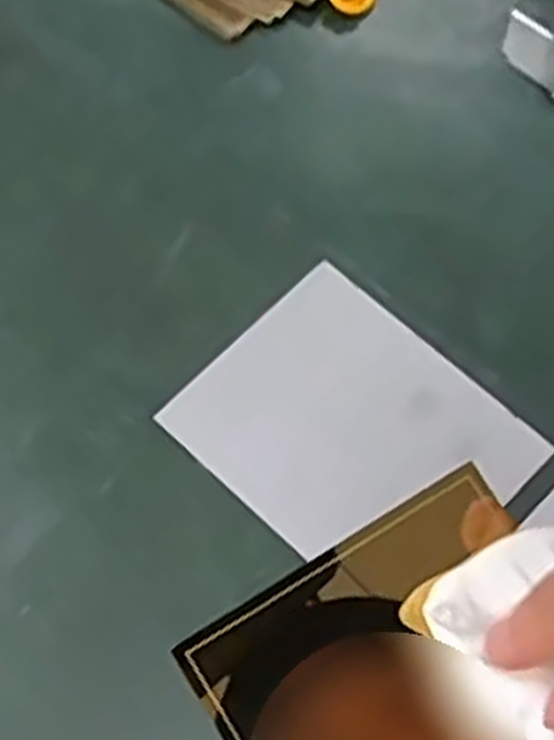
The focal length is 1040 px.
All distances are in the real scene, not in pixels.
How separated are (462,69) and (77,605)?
232mm

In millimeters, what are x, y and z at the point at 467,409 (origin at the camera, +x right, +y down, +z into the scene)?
(61, 13, 332)

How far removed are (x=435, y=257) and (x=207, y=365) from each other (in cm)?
8.4

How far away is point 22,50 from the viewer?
1.303 ft

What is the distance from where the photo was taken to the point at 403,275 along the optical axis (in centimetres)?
35.2

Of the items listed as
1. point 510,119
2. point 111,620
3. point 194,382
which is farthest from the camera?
point 510,119

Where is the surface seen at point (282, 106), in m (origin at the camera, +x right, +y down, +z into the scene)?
(0.002, -0.092, 0.381)

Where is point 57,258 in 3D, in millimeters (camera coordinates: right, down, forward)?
(-73, -36, 353)

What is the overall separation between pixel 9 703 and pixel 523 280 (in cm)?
21.1

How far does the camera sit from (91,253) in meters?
0.354

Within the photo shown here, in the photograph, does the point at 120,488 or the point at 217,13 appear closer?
the point at 120,488

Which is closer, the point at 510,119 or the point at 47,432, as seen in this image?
the point at 47,432

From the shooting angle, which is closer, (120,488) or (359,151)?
(120,488)

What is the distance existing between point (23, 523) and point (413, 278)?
0.150 metres

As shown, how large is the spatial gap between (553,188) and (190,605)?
18.6 centimetres

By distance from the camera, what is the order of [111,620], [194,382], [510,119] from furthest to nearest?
1. [510,119]
2. [194,382]
3. [111,620]

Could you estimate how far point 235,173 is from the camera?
370 mm

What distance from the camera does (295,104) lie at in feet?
1.252

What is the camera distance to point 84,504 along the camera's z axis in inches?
12.70

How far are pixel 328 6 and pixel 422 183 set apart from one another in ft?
0.275

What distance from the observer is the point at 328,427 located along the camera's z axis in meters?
0.335

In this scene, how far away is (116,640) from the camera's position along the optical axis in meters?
0.305

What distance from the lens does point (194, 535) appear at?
0.318 m
